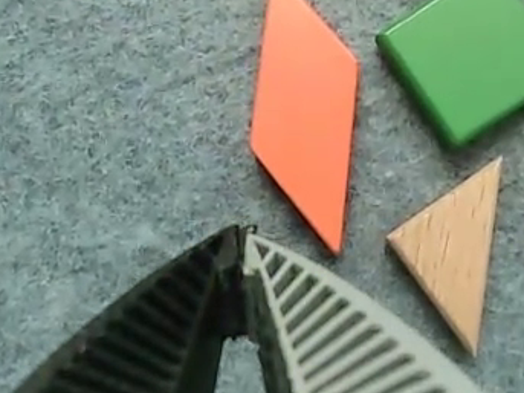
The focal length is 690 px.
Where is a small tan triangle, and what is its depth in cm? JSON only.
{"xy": [442, 243], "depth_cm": 16.6}
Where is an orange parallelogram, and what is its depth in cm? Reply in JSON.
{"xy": [303, 118], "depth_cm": 17.2}
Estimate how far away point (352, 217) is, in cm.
17.7
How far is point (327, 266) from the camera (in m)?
0.176
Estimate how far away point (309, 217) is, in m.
0.168
